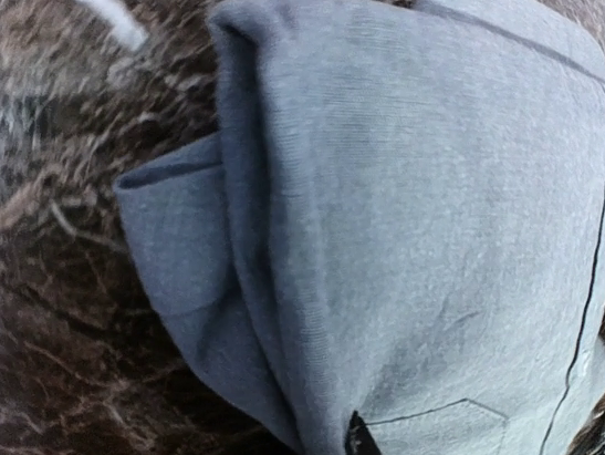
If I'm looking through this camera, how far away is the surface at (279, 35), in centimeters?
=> Close to 6.0 cm.
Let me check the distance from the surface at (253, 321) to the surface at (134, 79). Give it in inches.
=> roughly 2.0 in
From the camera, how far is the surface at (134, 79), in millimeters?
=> Maybe 62 mm.
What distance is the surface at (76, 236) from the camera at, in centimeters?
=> 6.3 cm from the camera.
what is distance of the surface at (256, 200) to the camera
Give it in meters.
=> About 0.068 m.
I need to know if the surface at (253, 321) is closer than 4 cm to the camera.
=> No
